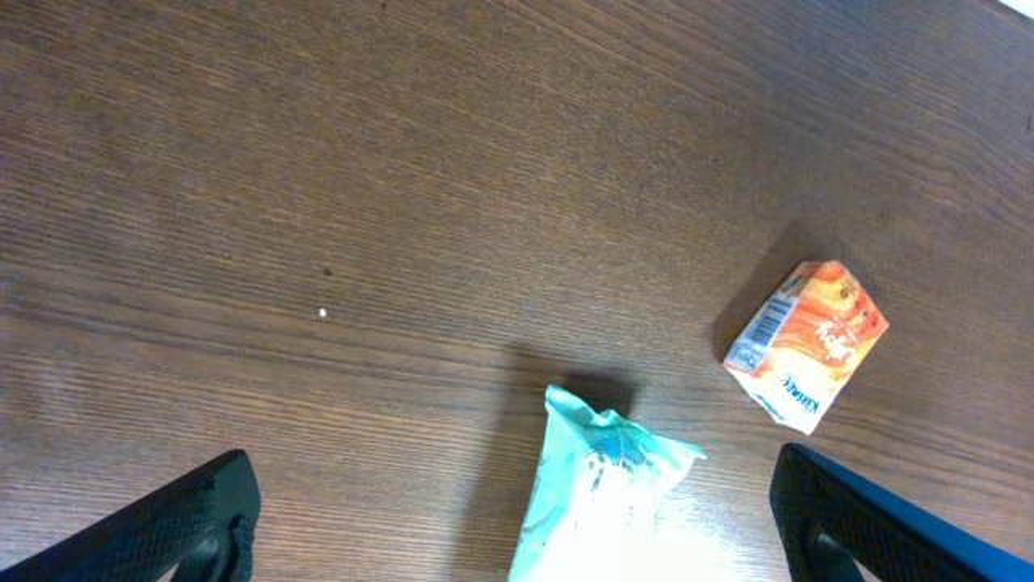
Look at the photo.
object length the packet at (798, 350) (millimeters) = 80
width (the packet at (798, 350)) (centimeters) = 6
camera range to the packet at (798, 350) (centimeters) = 26
